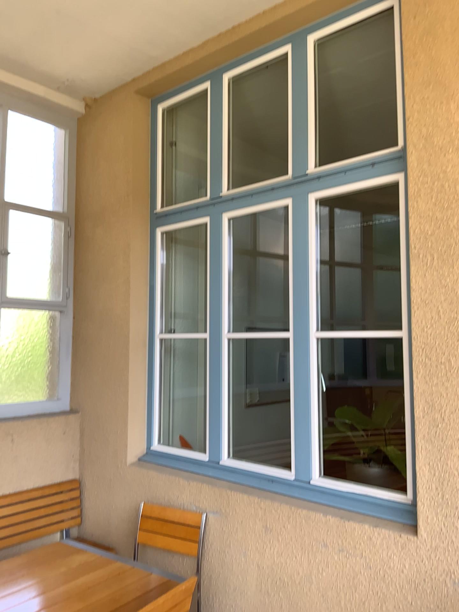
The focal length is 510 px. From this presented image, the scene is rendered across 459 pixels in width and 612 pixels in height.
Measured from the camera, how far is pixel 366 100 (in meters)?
3.70

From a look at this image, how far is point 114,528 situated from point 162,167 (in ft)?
8.42

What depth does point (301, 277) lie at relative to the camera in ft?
8.84

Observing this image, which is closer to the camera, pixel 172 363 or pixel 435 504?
pixel 435 504

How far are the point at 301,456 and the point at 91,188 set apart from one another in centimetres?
245

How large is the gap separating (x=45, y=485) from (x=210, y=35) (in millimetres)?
3058

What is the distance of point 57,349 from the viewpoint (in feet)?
12.7

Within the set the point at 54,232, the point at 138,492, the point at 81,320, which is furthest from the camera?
the point at 54,232

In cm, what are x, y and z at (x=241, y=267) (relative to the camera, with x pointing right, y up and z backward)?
(12, 28, -455)

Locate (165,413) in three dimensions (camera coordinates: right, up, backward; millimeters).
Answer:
(-463, -831, -3717)

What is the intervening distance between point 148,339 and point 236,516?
128 cm

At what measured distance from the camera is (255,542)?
2617 mm

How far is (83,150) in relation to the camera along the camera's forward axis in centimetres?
393

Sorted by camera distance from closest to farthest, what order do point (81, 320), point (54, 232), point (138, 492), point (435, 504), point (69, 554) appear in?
point (435, 504), point (69, 554), point (138, 492), point (81, 320), point (54, 232)

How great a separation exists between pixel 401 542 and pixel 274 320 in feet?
9.45

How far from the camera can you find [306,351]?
265 cm

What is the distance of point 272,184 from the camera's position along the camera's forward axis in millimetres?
2861

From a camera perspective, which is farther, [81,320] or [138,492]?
[81,320]

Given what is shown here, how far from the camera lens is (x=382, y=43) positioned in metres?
3.04

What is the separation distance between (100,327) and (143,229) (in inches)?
30.5

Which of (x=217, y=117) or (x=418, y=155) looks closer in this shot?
(x=418, y=155)

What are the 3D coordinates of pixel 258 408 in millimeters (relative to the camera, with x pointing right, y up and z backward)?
(268, -989, -4613)

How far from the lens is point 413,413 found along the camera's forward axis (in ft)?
6.91
